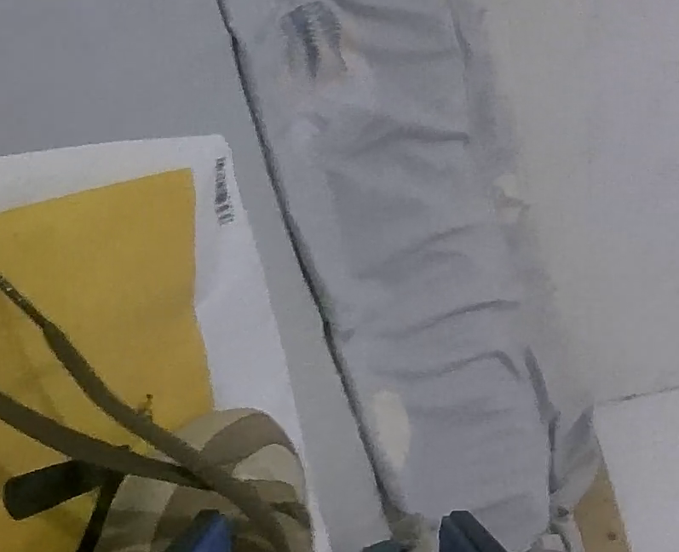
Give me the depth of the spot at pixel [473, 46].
39.4 in
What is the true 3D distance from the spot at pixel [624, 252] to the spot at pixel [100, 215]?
55.6 in
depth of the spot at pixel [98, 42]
10.0 in
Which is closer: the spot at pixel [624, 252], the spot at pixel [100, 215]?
the spot at pixel [100, 215]
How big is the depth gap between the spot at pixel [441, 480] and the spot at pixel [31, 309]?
26.4 in
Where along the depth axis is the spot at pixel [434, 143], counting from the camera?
32.0 in
